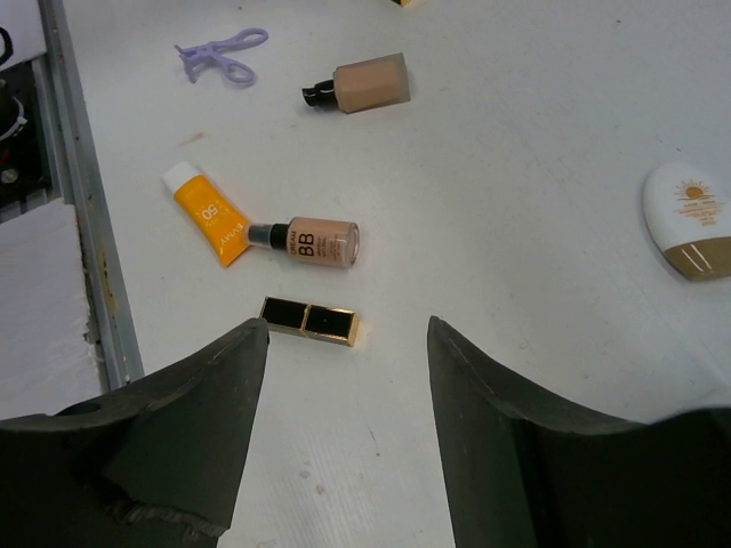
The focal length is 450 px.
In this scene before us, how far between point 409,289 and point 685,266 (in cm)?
20.1

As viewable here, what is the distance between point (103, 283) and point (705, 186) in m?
0.514

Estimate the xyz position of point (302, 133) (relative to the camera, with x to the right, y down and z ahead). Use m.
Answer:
(-0.063, -0.146, 0.440)

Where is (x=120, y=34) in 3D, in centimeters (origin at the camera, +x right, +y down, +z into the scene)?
(-30.1, -30.2, 54.2)

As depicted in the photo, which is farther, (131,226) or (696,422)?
(131,226)

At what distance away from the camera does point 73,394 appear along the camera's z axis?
373 mm

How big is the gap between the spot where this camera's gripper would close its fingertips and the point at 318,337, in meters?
0.201

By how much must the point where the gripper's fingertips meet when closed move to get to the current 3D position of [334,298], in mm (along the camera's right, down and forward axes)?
(-20, -2, 221)

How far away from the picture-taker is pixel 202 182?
0.414 metres

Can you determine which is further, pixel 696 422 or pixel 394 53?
pixel 394 53

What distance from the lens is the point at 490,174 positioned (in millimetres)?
389

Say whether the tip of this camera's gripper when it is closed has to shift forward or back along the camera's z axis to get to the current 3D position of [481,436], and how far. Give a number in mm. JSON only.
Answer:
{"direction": "back", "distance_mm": 66}

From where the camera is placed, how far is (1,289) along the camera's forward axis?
0.428m

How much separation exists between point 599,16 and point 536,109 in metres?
0.129

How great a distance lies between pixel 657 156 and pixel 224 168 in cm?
38.9

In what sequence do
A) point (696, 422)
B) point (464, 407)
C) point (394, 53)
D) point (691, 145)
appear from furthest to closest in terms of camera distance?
point (394, 53), point (691, 145), point (464, 407), point (696, 422)

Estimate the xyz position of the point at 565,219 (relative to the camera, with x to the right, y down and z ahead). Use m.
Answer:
(0.163, -0.050, 0.363)

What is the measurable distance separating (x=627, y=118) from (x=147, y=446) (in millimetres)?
447

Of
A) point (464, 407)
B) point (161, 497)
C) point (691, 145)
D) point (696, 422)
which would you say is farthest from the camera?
point (691, 145)

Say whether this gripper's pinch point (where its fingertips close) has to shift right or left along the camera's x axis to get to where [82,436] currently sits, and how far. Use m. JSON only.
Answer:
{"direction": "left", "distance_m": 0.028}

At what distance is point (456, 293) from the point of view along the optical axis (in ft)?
1.164

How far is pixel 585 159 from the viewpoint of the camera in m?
0.380

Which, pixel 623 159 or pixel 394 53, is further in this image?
pixel 394 53

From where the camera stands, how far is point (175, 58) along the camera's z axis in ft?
1.673

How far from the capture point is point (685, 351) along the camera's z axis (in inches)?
12.32

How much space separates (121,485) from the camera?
6.1 cm

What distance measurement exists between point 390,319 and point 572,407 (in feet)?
0.908
